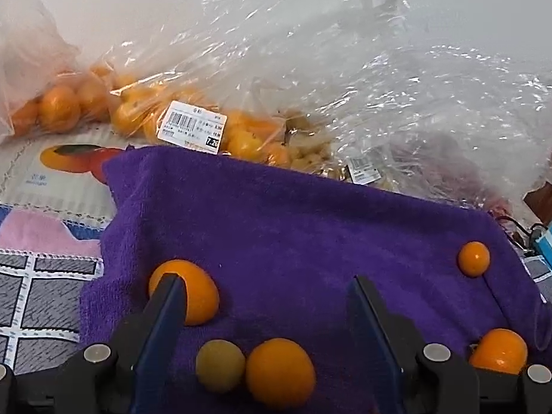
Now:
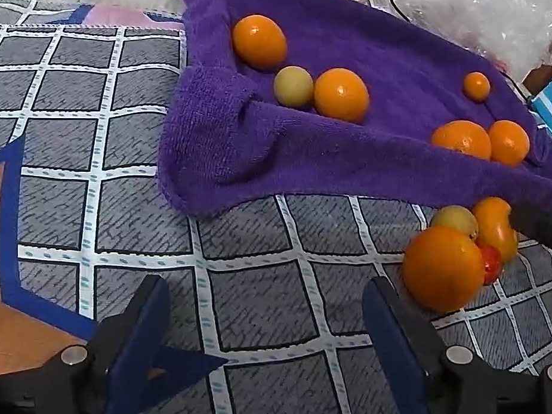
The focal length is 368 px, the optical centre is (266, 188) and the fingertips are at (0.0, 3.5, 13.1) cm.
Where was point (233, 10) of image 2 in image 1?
[160, 231]
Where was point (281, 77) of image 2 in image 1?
[205, 356]
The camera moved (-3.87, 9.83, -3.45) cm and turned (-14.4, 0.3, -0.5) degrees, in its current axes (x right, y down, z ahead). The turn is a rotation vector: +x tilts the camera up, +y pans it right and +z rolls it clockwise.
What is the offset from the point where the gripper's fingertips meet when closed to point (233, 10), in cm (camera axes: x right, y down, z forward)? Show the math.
Same point in image 1: (160, 231)
Lens distortion: too large to triangulate
Depth ≈ 23.7 cm
Right of the camera ≈ -2.3 cm
Down from the camera ≈ -12.6 cm
From the fingertips = (right, down, depth) − fingertips = (-2.3, -12.6, 23.7) − (0.0, 3.5, 13.1) = (-2.3, -16.1, 10.6) cm
Between the fingers? no
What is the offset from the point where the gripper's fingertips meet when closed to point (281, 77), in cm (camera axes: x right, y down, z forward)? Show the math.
Same point in image 1: (205, 356)
Lens distortion: too large to triangulate
Depth ≈ 19.7 cm
Right of the camera ≈ 0.8 cm
Down from the camera ≈ -6.1 cm
From the fingertips = (right, down, depth) − fingertips = (0.8, -6.1, 19.7) − (0.0, 3.5, 13.1) = (0.8, -9.6, 6.6) cm
Between the fingers? no
